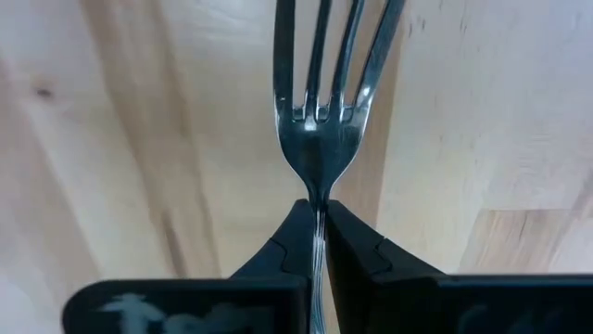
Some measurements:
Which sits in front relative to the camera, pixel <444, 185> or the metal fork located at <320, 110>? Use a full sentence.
Comparing pixel <444, 185> with the metal fork located at <320, 110>, the nearer to the camera is the metal fork located at <320, 110>.
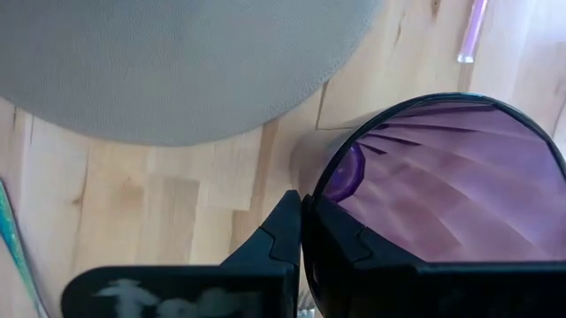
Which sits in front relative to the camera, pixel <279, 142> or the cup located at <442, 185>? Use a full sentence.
Comparing pixel <279, 142> with the cup located at <442, 185>, the nearer to the camera is the cup located at <442, 185>.
